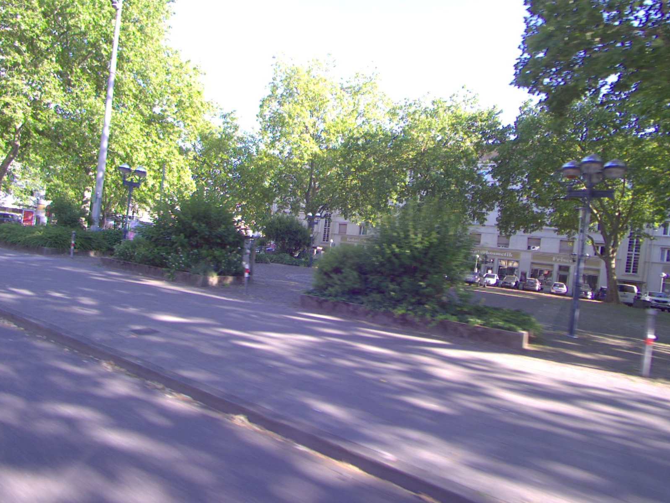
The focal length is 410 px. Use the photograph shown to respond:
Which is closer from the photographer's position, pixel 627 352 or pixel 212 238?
pixel 627 352

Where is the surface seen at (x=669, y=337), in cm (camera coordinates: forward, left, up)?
(1160, -940, -232)

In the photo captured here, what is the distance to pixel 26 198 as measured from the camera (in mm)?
75166

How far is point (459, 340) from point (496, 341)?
2.11 feet

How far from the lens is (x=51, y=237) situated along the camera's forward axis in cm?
1570

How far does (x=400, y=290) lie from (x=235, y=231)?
6.53 meters

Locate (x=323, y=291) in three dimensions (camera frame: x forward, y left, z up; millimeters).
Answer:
(9596, 281, -904)

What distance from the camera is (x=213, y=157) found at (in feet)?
161

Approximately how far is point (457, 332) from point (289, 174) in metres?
39.9

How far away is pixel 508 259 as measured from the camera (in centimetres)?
5648

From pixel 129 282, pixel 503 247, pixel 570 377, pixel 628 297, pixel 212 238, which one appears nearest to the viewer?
pixel 570 377

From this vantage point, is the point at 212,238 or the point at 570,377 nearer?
the point at 570,377

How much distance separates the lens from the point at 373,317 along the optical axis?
8.53 m

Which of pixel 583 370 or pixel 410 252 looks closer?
pixel 583 370

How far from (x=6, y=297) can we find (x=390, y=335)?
6781 millimetres

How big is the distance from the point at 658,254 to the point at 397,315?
5410 cm

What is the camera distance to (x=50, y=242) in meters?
15.5

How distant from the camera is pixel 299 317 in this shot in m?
8.36

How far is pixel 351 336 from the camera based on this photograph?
23.0ft

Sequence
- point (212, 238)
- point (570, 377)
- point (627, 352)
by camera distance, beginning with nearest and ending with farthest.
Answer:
point (570, 377), point (627, 352), point (212, 238)

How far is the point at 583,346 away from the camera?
8.14m

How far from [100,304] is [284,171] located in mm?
37030

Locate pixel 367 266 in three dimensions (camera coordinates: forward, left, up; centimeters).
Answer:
(924, -72, -32)
